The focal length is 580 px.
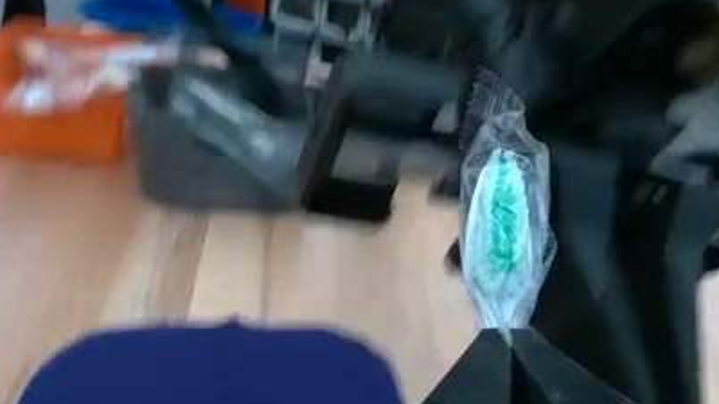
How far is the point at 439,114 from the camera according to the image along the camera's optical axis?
0.15 metres

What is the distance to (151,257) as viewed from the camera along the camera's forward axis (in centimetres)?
40.4

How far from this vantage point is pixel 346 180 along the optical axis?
0.600 ft

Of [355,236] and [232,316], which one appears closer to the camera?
[232,316]

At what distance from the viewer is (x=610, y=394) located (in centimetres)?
7.0

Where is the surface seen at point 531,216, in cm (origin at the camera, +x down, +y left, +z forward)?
(0.3, -3.4, 11.2)

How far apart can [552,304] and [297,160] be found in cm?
31.8

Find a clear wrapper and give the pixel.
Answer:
[502,221]

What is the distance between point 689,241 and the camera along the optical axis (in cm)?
16.3

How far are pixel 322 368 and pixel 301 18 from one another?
2.02 meters

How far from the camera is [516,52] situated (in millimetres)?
189

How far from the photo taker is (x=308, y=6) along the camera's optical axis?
7.116 ft

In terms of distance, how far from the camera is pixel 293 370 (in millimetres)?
333

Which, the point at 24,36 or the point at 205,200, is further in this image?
the point at 24,36

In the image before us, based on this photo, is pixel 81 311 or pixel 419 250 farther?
pixel 419 250

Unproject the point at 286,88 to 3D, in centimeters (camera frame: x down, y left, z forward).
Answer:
(-10.5, 6.5, 57.2)

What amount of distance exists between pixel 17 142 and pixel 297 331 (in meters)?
0.26

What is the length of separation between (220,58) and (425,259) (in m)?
0.28

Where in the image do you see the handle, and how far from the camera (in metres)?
[497, 315], 0.104 metres
